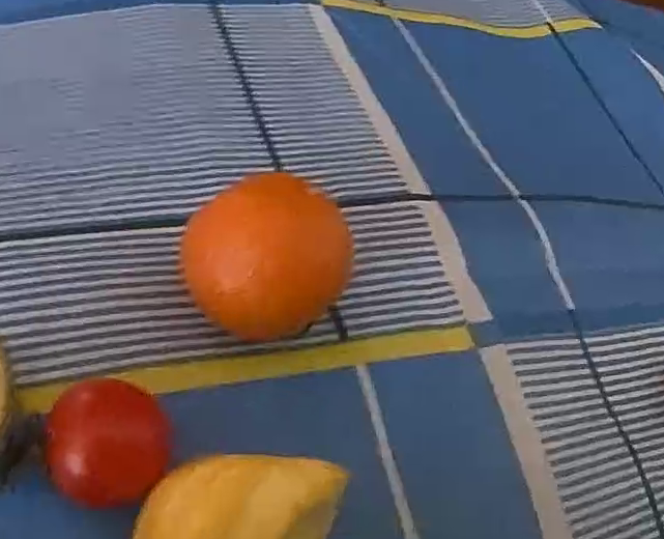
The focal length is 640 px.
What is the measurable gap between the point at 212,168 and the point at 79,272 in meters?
0.051

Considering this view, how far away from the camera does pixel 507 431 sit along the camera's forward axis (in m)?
0.155

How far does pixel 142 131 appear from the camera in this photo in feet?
0.594

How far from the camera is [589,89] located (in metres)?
0.278

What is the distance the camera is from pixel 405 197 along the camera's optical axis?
0.630ft

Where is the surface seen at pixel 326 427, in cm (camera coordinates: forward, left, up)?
(14.2, 0.1, -3.6)

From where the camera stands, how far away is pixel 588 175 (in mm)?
233

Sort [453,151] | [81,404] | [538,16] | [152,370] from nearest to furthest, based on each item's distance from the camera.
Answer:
1. [81,404]
2. [152,370]
3. [453,151]
4. [538,16]

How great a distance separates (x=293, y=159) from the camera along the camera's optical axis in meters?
0.191

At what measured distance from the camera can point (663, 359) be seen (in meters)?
0.190

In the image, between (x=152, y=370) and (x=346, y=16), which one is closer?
(x=152, y=370)

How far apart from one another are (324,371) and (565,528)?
0.240 ft

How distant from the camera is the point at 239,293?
13.0cm

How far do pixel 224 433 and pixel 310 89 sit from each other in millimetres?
126

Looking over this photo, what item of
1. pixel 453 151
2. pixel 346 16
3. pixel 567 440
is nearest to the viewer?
pixel 567 440

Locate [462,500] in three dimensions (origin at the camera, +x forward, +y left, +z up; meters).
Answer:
(0.141, -0.032, -0.052)

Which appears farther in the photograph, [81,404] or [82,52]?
[82,52]

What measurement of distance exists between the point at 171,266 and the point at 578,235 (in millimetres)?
136

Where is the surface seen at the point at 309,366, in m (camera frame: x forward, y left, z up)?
(0.150, 0.005, -0.023)

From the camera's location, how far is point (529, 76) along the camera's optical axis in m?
0.265

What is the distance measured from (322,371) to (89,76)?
4.82 inches

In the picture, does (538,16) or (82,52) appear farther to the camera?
(538,16)

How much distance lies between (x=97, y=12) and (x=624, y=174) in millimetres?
211
